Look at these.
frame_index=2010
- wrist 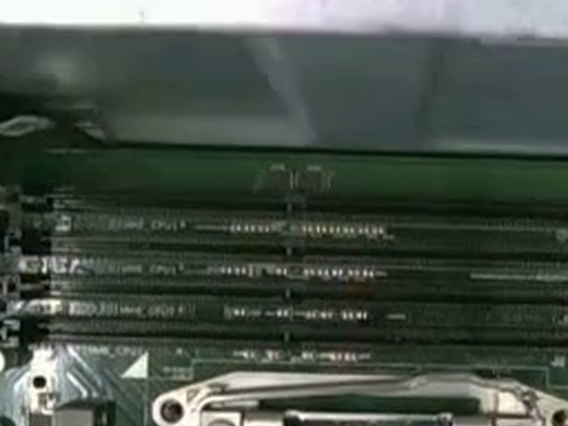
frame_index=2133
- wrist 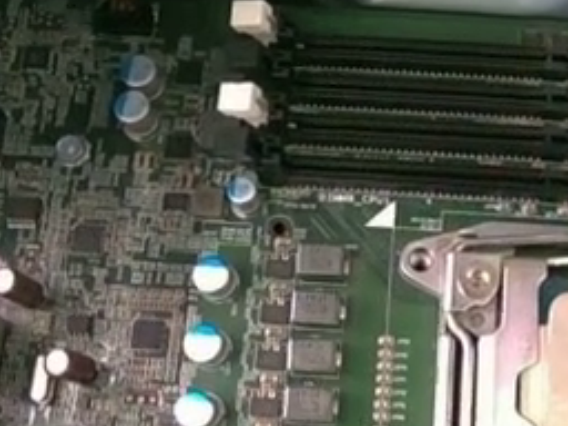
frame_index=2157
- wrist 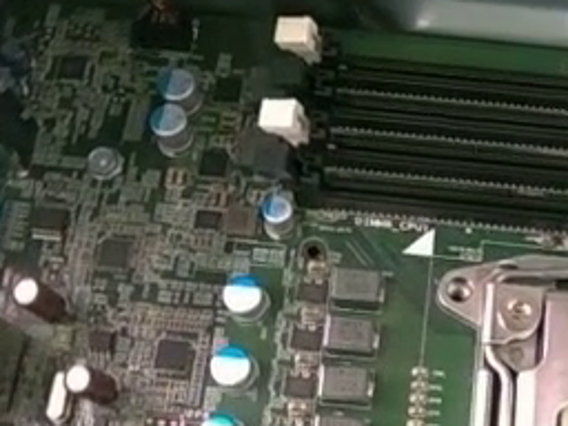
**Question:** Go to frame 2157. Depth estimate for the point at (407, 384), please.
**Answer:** About 0.180 metres

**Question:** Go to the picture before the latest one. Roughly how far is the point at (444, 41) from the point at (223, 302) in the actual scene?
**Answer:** About 0.079 metres

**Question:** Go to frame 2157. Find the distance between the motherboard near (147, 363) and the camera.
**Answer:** About 0.188 metres

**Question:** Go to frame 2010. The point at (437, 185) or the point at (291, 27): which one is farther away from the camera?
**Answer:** The point at (437, 185)

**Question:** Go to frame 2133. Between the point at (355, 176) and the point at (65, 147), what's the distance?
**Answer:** About 0.067 metres

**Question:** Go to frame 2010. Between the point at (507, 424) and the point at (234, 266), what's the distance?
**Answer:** About 0.074 metres

